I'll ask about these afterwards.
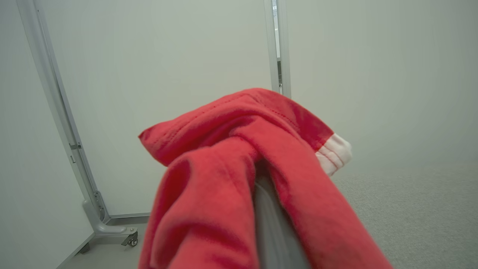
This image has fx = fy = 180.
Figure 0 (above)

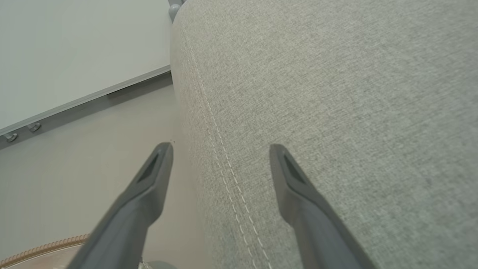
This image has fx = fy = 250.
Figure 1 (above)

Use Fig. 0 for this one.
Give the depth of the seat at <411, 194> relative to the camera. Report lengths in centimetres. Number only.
39.7
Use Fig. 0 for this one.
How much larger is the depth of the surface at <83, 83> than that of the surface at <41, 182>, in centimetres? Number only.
16.7
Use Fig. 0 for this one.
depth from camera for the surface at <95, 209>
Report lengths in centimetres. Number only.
84.3
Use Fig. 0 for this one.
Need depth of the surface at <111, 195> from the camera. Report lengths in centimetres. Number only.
95.0
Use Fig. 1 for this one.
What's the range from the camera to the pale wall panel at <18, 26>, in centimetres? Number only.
52.2
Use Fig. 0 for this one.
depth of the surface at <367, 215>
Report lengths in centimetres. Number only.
36.8
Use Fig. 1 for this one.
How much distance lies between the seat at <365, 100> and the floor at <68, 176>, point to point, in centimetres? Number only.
71.2
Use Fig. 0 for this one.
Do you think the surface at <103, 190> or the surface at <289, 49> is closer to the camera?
surface at <289, 49>
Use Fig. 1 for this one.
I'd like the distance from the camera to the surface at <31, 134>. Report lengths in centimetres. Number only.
74.6
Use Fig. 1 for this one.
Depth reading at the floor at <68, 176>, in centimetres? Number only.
60.3
